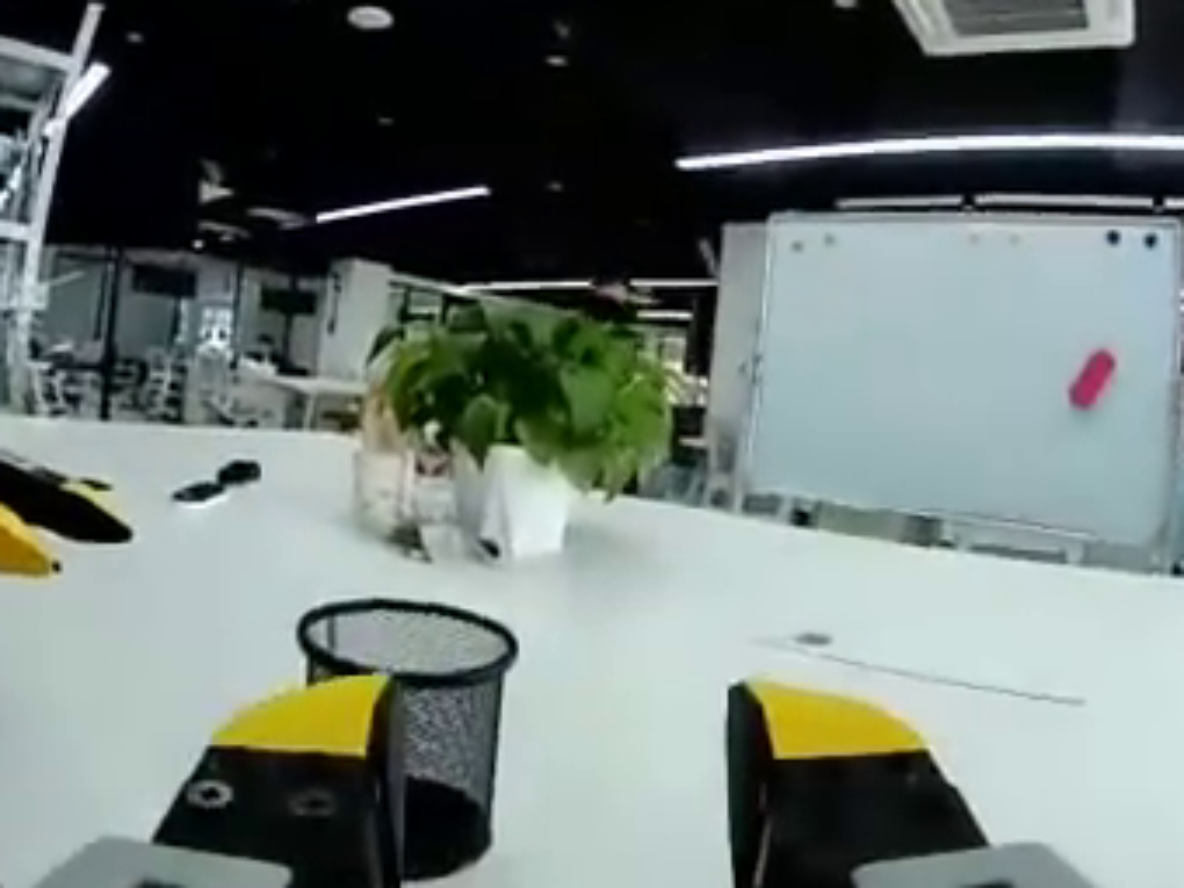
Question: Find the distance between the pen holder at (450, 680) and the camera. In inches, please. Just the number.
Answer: 9.4

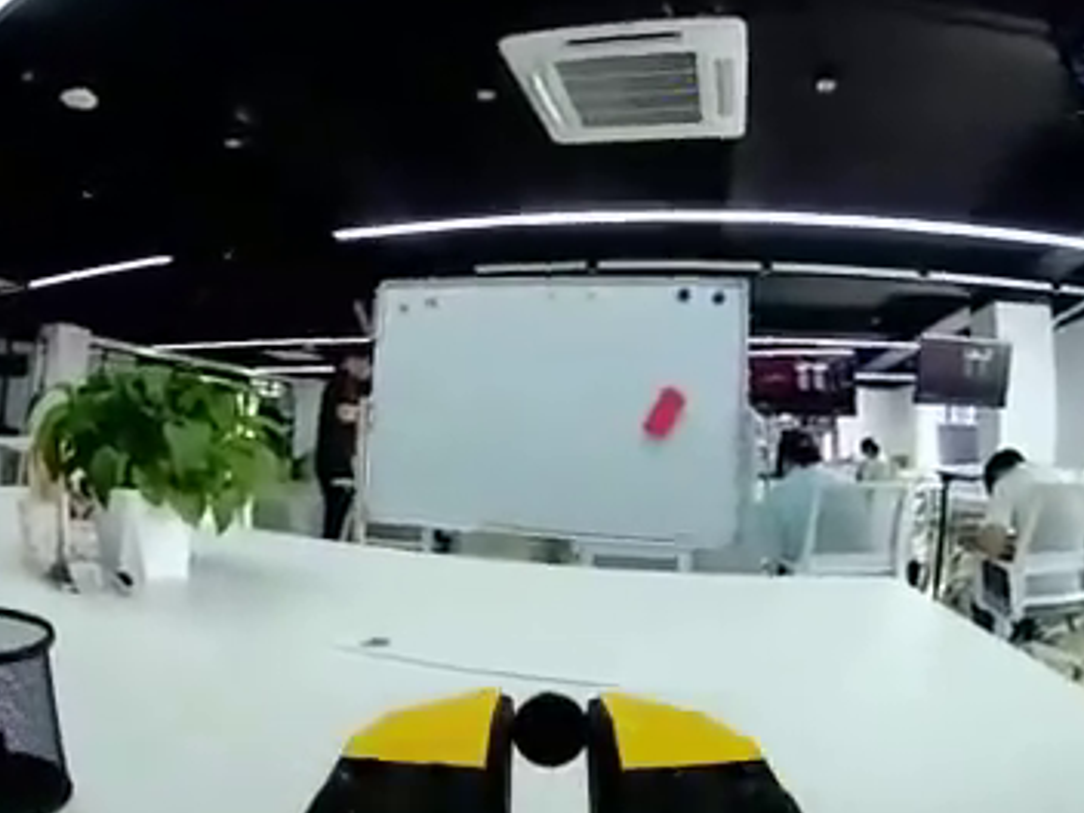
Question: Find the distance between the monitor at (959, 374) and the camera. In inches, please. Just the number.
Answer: 111.5

